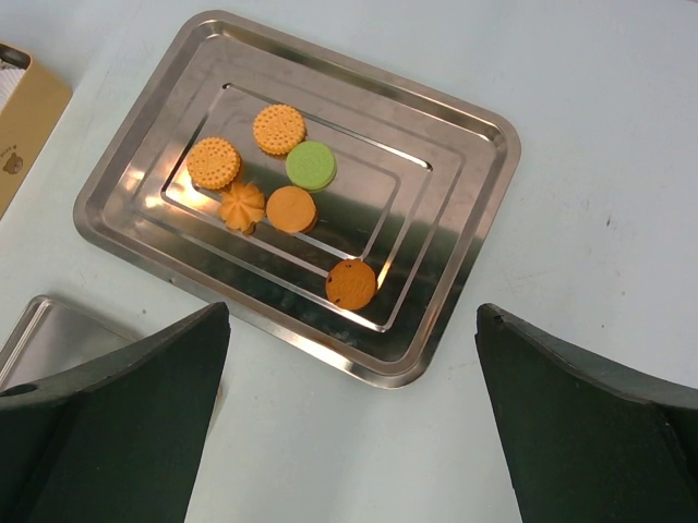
i want the green cookie at x=311, y=163 where the orange cookie at x=279, y=125 is. how far left/right, up/down and forward/back in camera terms? [inches] Answer: left: 1.2in / up: 1.4in / forward: 0.2in
To get to the orange cookie at x=279, y=125 in this view, which way must the yellow box at x=35, y=106 slide, left or right? Answer: right
If the robot moves its gripper to the right, does the gripper move away from the small steel tray at x=428, y=160? Return a boolean. Answer: false
Does forward motion of 6.4in put the gripper's fingertips on the far side of the point level with the small steel tray at x=428, y=160? Return a boolean. Answer: false
